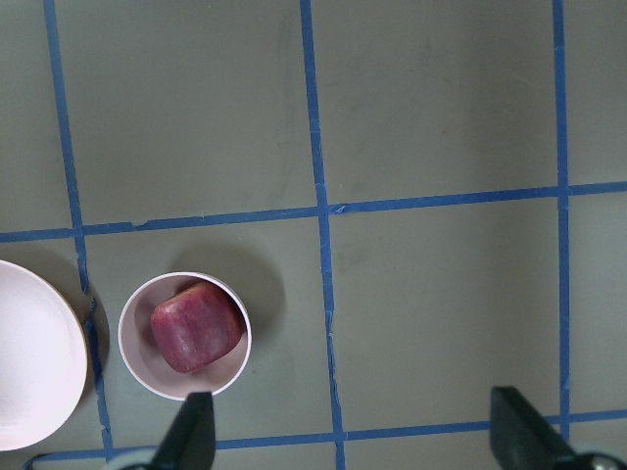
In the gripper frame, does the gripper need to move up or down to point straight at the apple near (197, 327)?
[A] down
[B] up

[A]

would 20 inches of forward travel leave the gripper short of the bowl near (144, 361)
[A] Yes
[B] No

[B]

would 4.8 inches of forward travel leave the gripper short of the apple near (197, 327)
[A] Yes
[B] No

[A]

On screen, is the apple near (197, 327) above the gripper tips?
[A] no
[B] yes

[B]

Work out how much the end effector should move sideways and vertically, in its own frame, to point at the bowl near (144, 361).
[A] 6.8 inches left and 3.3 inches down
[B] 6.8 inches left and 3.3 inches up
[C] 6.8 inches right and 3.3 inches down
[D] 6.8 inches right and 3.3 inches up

[A]

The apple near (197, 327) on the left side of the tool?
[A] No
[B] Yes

[B]

